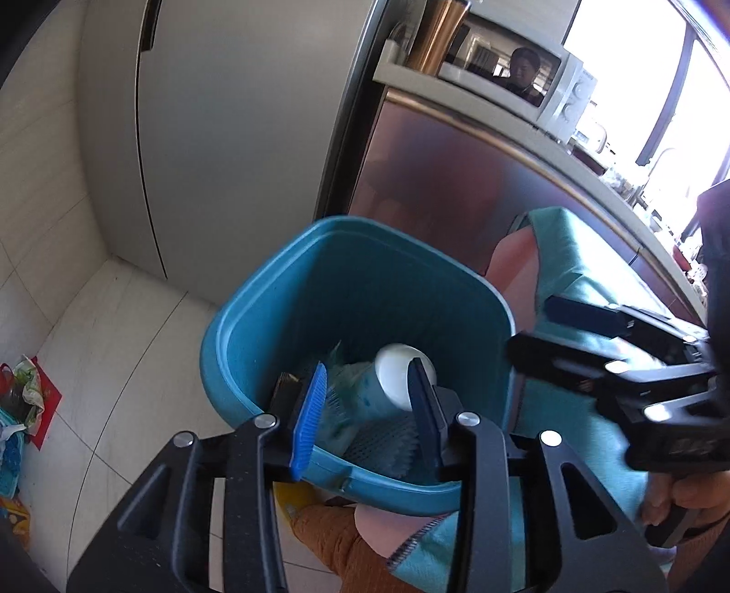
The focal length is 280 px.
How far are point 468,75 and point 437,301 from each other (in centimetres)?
59.5

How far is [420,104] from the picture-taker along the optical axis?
0.42m

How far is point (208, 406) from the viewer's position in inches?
26.59

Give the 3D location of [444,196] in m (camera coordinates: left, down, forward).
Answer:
(-0.160, -0.204, 0.538)

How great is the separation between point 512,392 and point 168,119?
28.83 inches

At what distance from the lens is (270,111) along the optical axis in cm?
38.7

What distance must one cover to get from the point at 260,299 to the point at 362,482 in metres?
0.13

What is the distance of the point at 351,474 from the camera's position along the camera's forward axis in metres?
0.11

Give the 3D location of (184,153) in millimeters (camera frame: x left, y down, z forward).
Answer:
(402, -313, 463)

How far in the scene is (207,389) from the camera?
11.9cm

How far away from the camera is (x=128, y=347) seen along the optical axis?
0.68 meters

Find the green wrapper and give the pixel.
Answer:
[340,365]

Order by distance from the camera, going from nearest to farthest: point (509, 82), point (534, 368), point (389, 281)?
point (534, 368), point (389, 281), point (509, 82)

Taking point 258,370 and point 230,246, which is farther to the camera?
point 230,246

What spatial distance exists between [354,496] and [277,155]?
1.685 ft

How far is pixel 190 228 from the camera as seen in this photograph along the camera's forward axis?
621mm

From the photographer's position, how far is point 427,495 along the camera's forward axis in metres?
0.11

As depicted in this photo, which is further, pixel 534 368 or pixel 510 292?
pixel 510 292
